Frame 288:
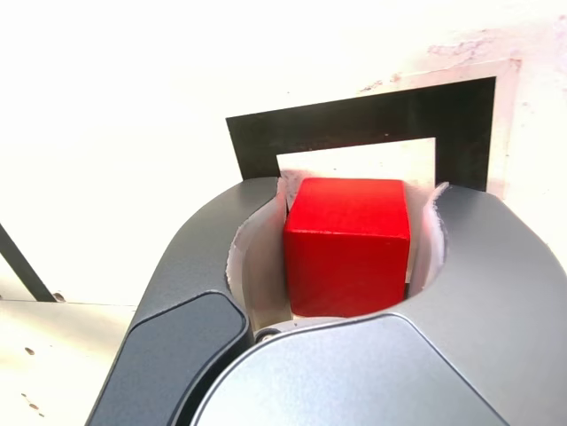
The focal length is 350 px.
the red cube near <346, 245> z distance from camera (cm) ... 10.9
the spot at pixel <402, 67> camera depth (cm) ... 11.6
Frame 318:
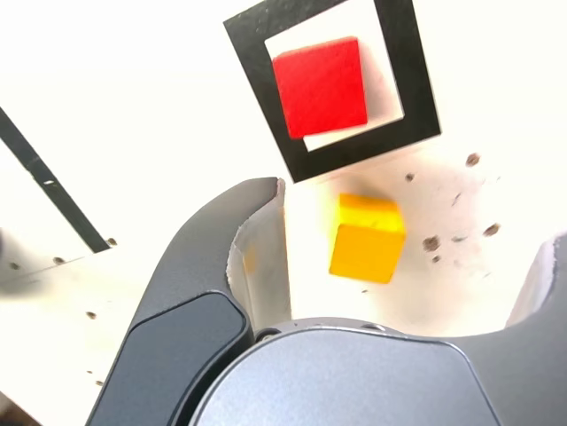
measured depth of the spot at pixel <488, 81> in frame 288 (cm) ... 11.2
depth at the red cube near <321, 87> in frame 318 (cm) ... 16.6
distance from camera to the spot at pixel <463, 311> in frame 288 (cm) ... 6.1
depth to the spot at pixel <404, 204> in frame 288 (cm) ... 11.8
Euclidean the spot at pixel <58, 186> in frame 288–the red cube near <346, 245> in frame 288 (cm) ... 16.4
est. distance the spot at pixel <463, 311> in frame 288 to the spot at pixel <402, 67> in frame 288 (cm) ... 8.7
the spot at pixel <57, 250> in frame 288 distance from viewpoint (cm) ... 21.6
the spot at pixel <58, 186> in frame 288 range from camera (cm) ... 18.7
